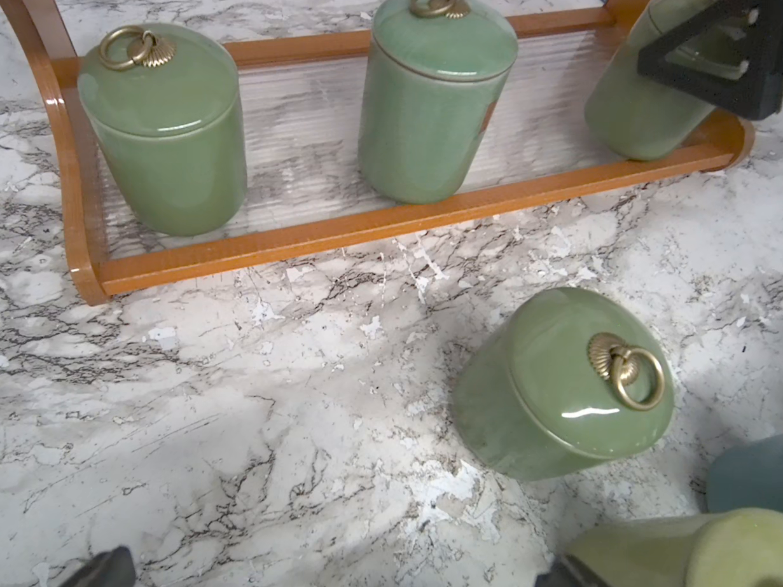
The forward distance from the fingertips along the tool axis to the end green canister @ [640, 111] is 257 mm.
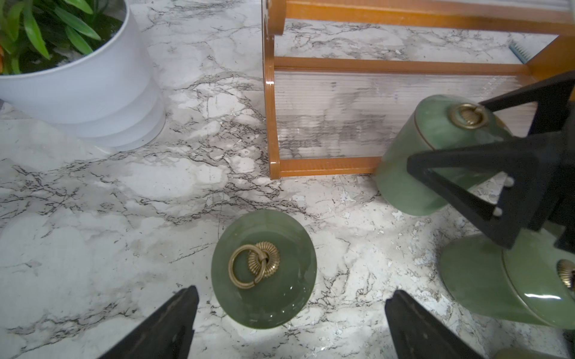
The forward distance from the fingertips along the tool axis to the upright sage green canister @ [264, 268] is 30 mm.
